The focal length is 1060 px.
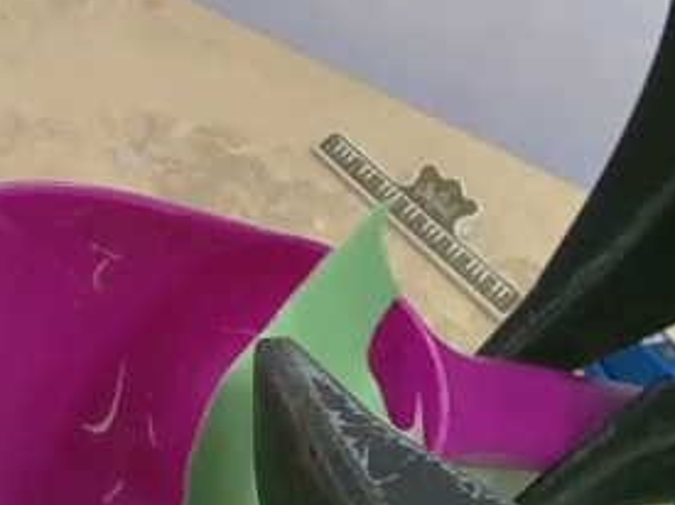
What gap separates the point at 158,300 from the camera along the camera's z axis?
0.191 m

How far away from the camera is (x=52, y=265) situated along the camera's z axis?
17.9cm

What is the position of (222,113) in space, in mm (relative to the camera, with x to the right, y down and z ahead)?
(-72, -85, 639)

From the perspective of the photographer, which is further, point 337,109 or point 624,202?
point 337,109

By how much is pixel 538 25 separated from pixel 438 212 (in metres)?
0.141

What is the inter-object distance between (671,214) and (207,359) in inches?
3.96

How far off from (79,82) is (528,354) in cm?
43.0

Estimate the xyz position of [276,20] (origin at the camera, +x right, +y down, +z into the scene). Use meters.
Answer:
(-0.044, -0.160, 0.726)

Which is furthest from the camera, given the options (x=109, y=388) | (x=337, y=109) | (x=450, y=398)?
(x=337, y=109)

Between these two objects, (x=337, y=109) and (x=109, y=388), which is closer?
(x=109, y=388)

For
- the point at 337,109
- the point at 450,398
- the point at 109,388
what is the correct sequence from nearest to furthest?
the point at 109,388 → the point at 450,398 → the point at 337,109

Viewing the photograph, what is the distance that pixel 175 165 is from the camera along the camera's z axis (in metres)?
0.599

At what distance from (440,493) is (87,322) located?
0.105 metres

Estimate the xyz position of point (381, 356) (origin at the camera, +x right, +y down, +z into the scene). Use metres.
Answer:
(0.008, 0.020, 0.217)

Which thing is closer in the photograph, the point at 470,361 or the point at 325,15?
the point at 470,361

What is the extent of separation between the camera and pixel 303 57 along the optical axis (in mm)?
697

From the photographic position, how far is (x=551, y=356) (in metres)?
0.258

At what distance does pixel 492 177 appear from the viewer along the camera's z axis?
2.240 ft

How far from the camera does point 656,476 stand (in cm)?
24.5

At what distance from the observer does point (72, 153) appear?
0.577m

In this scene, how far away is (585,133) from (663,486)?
484 mm

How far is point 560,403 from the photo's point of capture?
0.243 metres
